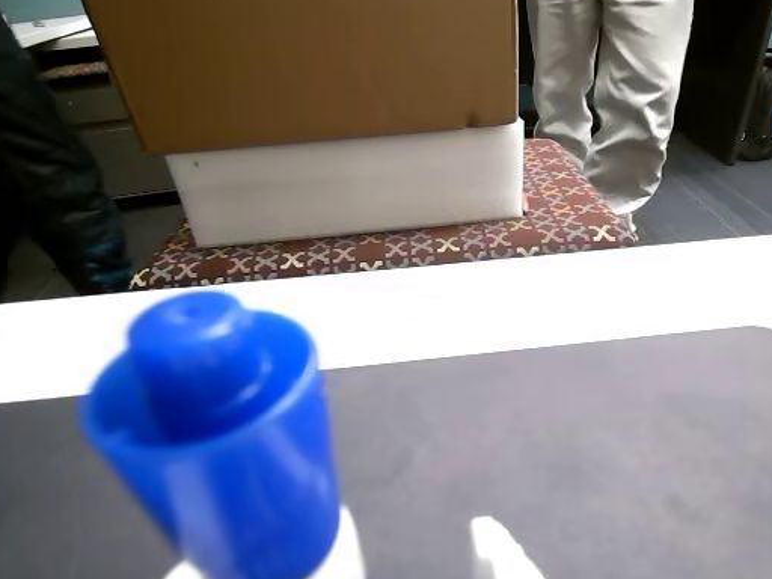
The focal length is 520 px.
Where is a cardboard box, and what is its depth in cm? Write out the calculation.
Pixel: (242, 36)
Opposite edges: (101, 42), (514, 42)
Span in pixels = 514 - 101 = 413 px
Actual span ≈ 40.1 cm
Depth = focal length * actual span / span in pixels = 520 * 40.1 / 413 = 50.5 cm
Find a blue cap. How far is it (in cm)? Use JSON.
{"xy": [246, 454], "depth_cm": 3.9}
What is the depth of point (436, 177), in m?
0.59
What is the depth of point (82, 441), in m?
0.19
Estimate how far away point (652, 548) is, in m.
0.15
